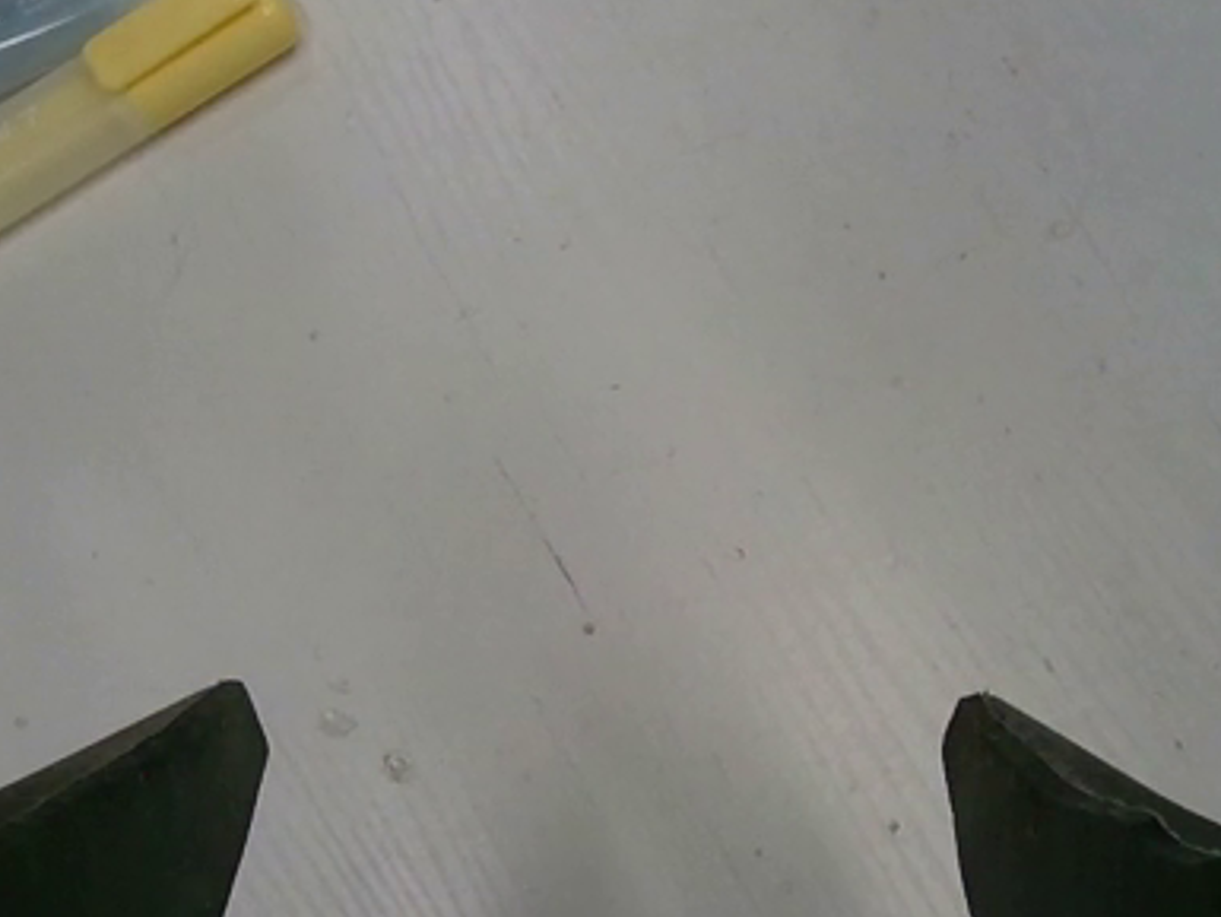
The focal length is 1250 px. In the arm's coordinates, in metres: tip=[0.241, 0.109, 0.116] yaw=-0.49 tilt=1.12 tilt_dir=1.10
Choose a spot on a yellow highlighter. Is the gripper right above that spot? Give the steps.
Yellow highlighter: pixel (210, 30)
Where the gripper would land: (641, 787)
Gap right in the picture ~ -0.095 m
Gap up in the picture ~ 0.163 m
Picture right, in the arm's axes = (cos(yaw), sin(yaw)) = (cos(-0.49), sin(-0.49)) = (0.882, -0.471)
Picture up, in the arm's axes = (-sin(yaw), cos(yaw)) = (0.471, 0.882)
Move = gap right * picture right + gap up * picture up = -0.095 * (0.882, -0.471) + 0.163 * (0.471, 0.882) = (-0.007, 0.189) m
New position = tip + move = (0.241, 0.109) + (-0.007, 0.189) = (0.234, 0.298) m
Length of the move = sqrt((-0.007)**2 + 0.189**2) = 0.189 m
Lined up (within 0.02 m)? 0.189 >= 0.02, so no
